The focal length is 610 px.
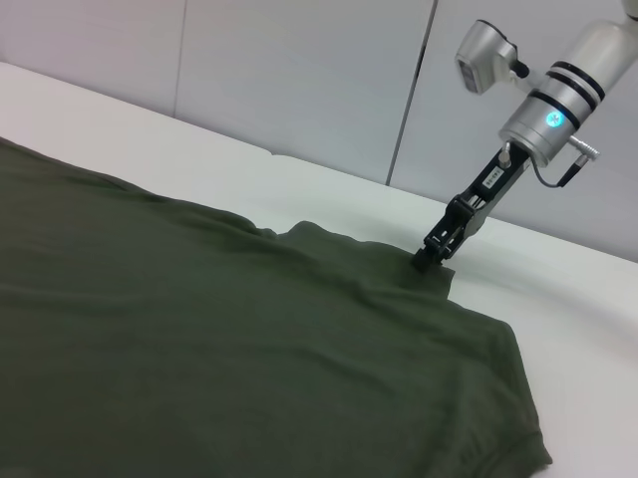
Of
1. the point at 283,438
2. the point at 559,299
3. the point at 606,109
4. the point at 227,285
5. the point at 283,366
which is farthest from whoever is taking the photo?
the point at 606,109

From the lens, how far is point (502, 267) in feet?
2.257

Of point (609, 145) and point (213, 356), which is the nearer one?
point (213, 356)

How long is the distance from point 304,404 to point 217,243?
0.237 m

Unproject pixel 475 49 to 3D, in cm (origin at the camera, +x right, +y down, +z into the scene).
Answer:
(14.4, -17.2, 54.1)

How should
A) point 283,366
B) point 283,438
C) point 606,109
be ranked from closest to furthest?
point 283,438 < point 283,366 < point 606,109

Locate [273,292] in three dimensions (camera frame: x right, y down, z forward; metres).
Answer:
(-0.033, 0.042, 0.517)

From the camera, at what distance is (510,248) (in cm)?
75.1

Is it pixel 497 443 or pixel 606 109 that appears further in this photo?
pixel 606 109

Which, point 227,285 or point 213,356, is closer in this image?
point 213,356

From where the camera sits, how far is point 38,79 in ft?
3.339

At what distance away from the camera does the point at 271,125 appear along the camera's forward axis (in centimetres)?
93.0

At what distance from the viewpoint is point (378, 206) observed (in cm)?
79.5

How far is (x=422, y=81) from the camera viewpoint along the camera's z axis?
821 millimetres

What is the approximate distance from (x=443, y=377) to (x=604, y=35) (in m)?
0.326

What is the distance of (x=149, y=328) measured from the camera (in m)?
0.431

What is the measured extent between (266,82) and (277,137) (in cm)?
8.4

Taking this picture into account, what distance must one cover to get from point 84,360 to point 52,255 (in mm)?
150

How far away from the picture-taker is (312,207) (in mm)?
743

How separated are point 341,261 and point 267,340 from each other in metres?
0.177

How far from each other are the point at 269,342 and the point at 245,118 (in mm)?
568

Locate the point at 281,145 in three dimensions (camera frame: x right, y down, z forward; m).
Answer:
(-0.047, -0.150, 0.935)

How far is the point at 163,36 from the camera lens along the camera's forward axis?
94.6cm
